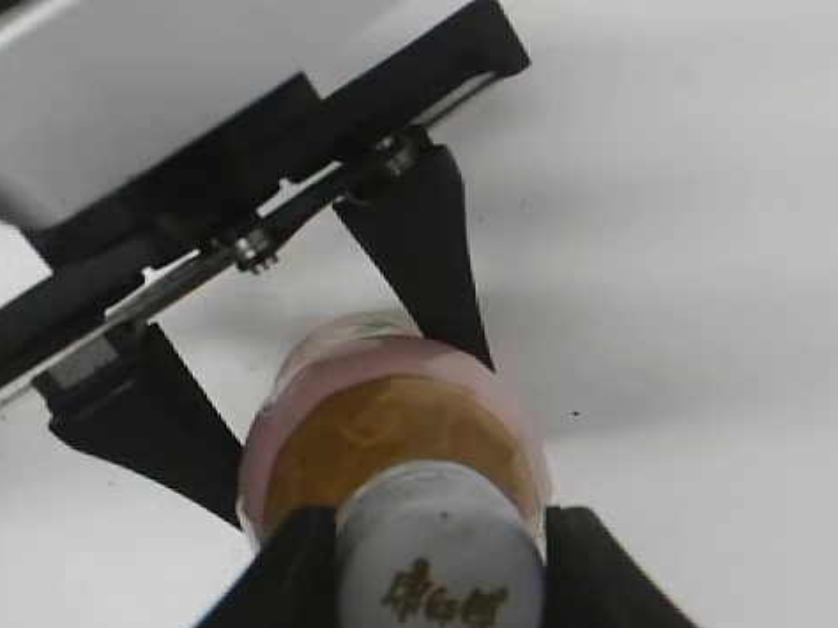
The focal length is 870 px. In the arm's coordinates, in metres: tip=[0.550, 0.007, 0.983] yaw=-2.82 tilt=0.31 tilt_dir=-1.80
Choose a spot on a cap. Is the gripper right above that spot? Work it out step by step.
Cap: at (439, 602)
Spot straight below the gripper: (443, 574)
Offset right in the picture ~ -0.002 m
Offset up in the picture ~ 0.000 m
Picture right, in the arm's axes = (cos(yaw), sin(yaw)) = (cos(-2.82), sin(-2.82)) = (-0.949, -0.316)
Picture up, in the arm's axes = (-sin(yaw), cos(yaw)) = (0.316, -0.949)
Move = offset right * picture right + offset up * picture up = -0.002 * (-0.949, -0.316) + 0.000 * (0.316, -0.949) = (0.002, 0.001) m
New position = tip + move = (0.550, 0.007) + (0.002, 0.001) = (0.552, 0.008) m
Length of the move = sqrt(0.002**2 + 0.001**2) = 0.002 m
Lined up (within 0.02 m)? 0.002 < 0.02, so yes
